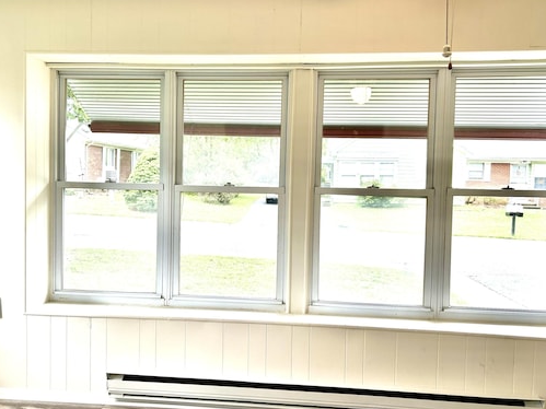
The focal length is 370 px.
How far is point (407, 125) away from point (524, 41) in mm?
752

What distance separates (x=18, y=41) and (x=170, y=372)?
2342 millimetres

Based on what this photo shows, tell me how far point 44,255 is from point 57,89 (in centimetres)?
117

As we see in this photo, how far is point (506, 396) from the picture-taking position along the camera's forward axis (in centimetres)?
227

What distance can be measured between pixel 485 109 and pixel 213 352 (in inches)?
93.1

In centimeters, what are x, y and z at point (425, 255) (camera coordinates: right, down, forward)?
(101, 34, 250)

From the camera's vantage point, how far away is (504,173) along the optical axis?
248 cm

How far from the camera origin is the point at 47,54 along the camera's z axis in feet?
7.39

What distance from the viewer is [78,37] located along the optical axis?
7.32ft

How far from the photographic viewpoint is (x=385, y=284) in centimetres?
252

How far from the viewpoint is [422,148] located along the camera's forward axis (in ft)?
8.16

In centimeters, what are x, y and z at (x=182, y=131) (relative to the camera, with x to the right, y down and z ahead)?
(-64, -51, 252)

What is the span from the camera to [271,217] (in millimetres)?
2533

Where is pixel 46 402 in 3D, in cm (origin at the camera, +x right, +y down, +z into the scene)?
(-147, 128, 228)

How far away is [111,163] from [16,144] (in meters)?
0.58

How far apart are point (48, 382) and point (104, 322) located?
545mm

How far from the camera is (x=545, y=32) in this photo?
2.19 meters

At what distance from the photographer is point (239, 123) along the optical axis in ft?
8.27
